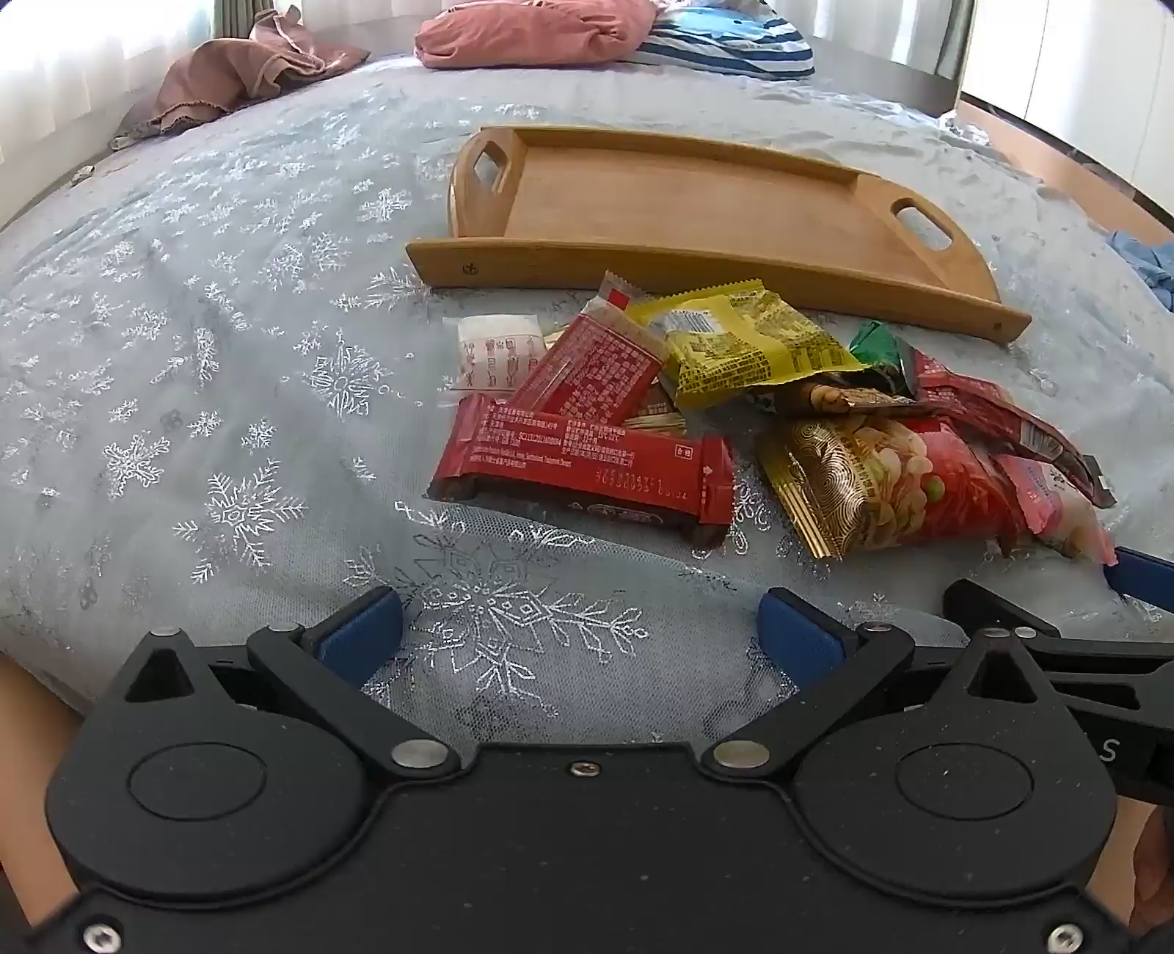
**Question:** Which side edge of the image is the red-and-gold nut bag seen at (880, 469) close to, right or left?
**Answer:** right

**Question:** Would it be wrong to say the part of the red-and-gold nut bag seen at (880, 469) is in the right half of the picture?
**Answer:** no

